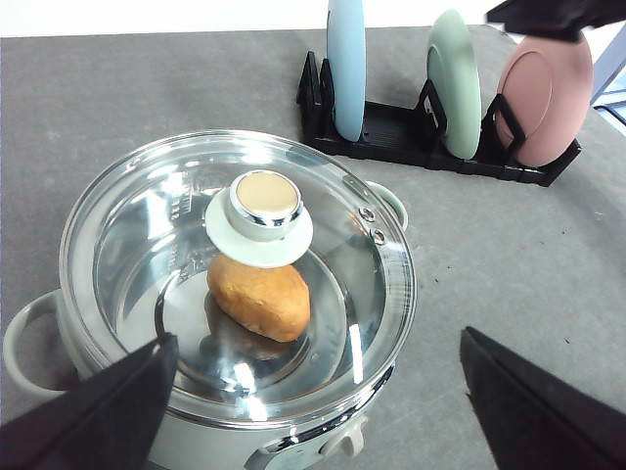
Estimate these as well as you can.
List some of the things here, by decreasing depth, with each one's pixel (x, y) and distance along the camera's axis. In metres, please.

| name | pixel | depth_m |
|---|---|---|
| black dish rack | [389, 133] | 0.672 |
| pink plate | [547, 83] | 0.588 |
| green plate | [452, 69] | 0.548 |
| blue plate | [345, 35] | 0.480 |
| clear glass lid | [140, 259] | 0.361 |
| brown bread roll | [270, 303] | 0.338 |

